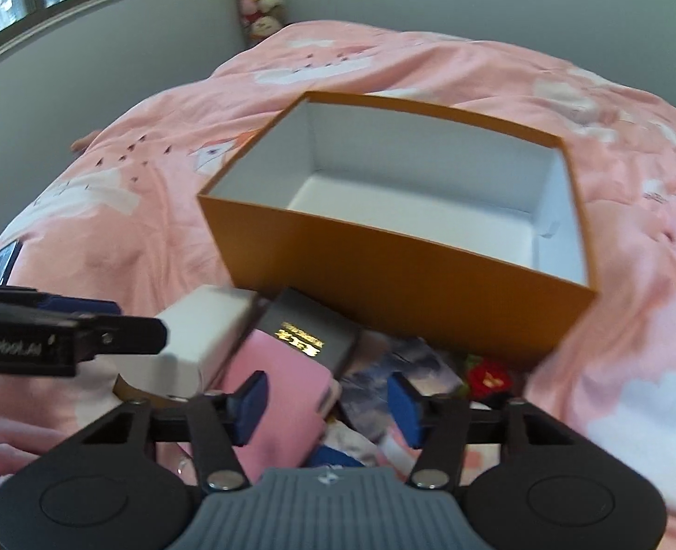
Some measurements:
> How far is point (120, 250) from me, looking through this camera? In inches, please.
The depth is 11.6 inches.
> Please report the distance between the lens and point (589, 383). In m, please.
Its depth is about 0.207 meters.
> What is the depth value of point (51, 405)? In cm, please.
16.5 centimeters.
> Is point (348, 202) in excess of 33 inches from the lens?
nope
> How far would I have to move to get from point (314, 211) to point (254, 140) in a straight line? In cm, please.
About 11.8 centimeters apart.
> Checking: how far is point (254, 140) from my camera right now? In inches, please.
I'd estimate 12.3 inches.
